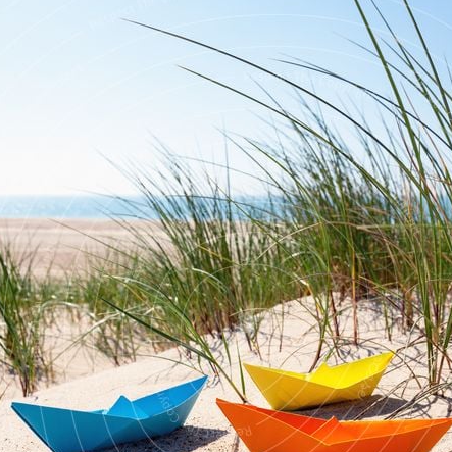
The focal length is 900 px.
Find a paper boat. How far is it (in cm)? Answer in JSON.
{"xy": [336, 441], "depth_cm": 82.0}
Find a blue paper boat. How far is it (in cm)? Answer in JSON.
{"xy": [111, 420], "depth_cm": 88.2}
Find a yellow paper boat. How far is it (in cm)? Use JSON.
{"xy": [319, 383], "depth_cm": 99.2}
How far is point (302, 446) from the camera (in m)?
0.81
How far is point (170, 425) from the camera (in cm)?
93.1
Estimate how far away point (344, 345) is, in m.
1.20
